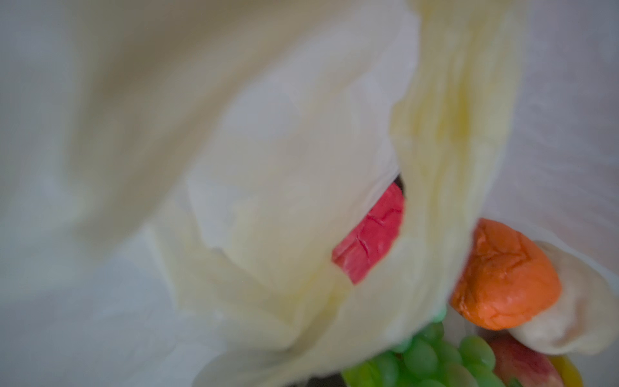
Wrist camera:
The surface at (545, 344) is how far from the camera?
about 15 cm

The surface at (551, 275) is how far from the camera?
about 14 cm

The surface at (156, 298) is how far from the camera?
about 13 cm

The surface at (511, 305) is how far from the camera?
about 14 cm

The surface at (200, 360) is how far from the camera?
about 13 cm

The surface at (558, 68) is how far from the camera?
about 29 cm

